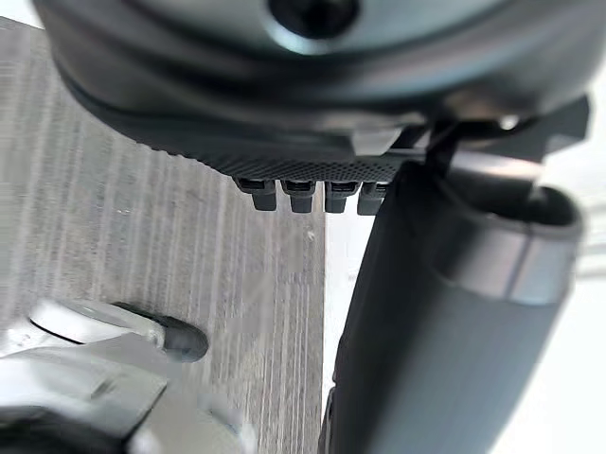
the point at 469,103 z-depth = 4.7 cm
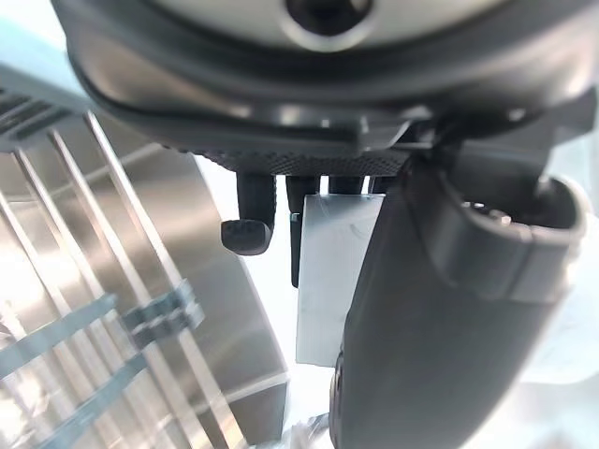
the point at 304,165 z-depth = 8.1 cm
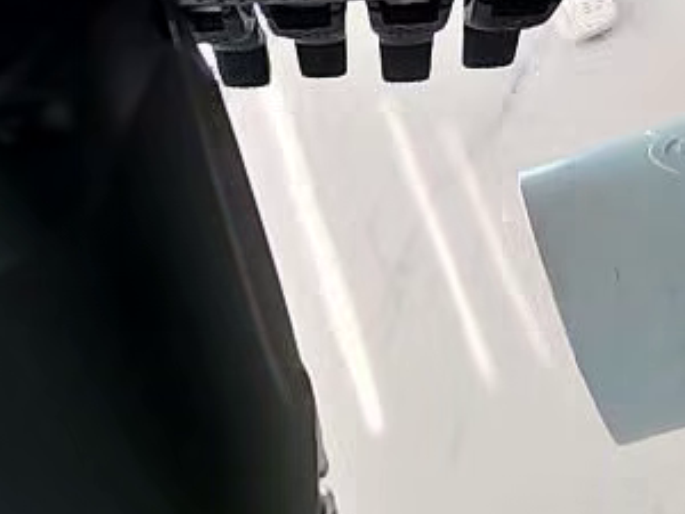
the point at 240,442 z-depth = 6.6 cm
